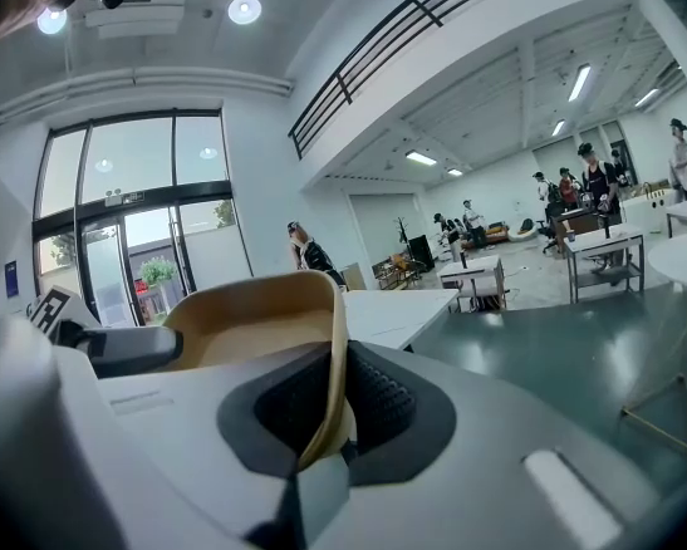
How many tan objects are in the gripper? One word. One
Checking: how far is the point at (356, 219) from my camera right now in meters? roughly 4.22m
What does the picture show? A wide-angle view from a gripper holding a tan, curved-rimmed object in a large white room with tables, several people and tall glass doors.
i need the depth for the table @ (394, 307)
(in meters) roughly 0.73m
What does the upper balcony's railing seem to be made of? It seems to be made of dark metal.
